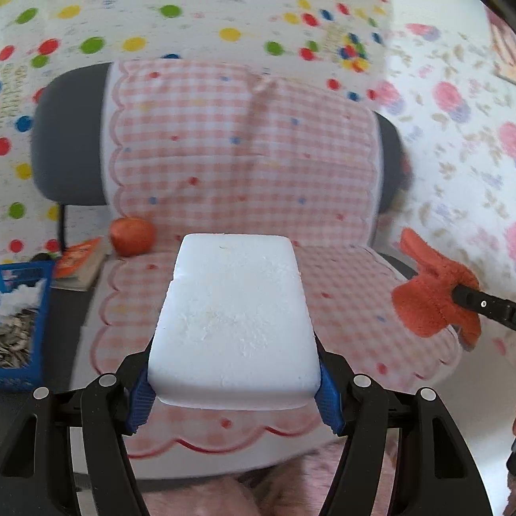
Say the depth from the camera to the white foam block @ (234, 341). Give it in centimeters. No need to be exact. Roughly 9 cm
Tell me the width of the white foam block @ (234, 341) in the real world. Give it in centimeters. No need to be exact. Roughly 7 cm
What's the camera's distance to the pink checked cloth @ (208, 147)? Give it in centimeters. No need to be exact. Roughly 36 cm
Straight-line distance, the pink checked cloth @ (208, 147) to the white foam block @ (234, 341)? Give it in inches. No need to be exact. Roughly 14 in
